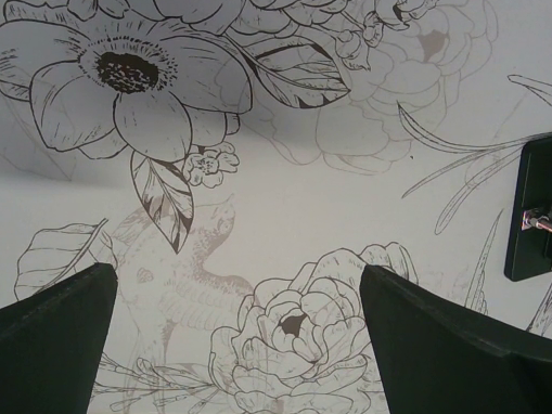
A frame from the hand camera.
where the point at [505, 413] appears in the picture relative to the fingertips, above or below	below
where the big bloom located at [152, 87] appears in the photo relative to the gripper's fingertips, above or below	above
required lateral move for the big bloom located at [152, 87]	left
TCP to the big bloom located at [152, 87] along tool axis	67mm
